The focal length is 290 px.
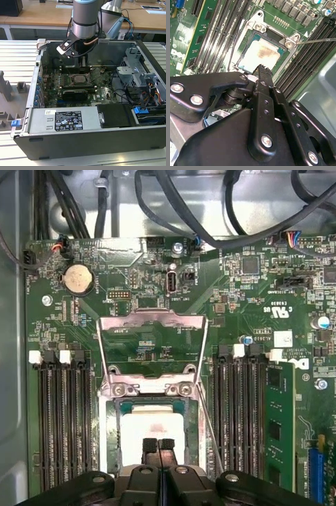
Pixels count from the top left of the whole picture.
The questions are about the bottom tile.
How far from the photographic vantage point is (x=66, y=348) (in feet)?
0.658

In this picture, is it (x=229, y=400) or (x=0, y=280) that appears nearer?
(x=0, y=280)

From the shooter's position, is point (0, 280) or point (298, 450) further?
point (298, 450)

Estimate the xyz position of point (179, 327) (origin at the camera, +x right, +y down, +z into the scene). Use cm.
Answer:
(0.8, -0.7, 20.6)

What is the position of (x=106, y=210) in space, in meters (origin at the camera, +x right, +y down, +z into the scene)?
(-0.047, -0.098, 0.218)

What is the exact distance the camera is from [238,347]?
190 mm

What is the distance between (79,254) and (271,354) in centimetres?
14.9

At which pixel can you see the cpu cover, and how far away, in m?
(151, 316), 0.152 m

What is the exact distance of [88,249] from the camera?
20.3 cm

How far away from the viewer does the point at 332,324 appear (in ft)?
0.704

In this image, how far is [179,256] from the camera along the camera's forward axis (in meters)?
0.207

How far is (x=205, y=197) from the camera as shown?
0.222 meters

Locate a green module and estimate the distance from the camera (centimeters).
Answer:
(281, 423), 18.6 centimeters

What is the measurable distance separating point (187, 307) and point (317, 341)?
3.77 inches

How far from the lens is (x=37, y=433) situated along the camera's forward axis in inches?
7.80

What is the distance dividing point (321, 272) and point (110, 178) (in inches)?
6.75

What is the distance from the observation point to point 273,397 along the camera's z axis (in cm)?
19.3

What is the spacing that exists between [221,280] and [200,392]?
80mm

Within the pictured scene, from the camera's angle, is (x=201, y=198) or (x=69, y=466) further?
(x=201, y=198)
